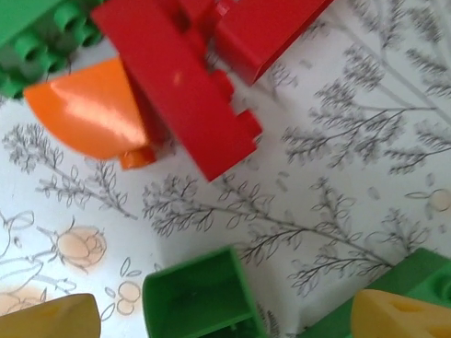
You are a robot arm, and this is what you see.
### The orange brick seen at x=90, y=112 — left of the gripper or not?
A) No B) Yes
B

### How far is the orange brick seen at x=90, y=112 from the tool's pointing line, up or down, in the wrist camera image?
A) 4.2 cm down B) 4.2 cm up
B

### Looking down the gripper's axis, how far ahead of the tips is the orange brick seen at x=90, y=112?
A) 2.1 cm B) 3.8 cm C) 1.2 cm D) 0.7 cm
B

